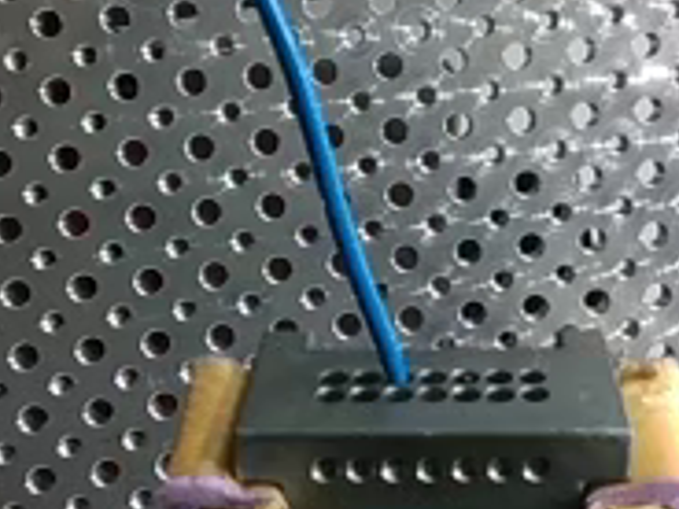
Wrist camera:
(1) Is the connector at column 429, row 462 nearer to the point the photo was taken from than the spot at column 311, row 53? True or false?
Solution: True
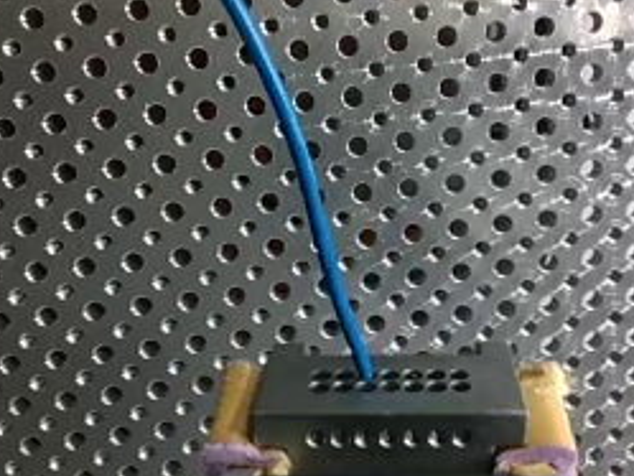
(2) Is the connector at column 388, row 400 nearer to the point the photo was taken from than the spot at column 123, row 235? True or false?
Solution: True
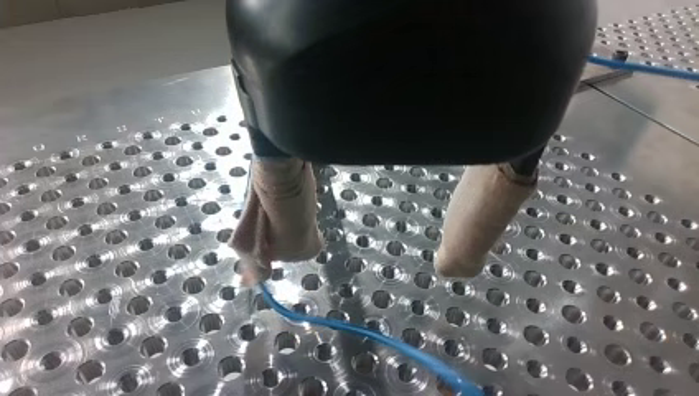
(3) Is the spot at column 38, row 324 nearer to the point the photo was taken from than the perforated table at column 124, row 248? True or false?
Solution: True
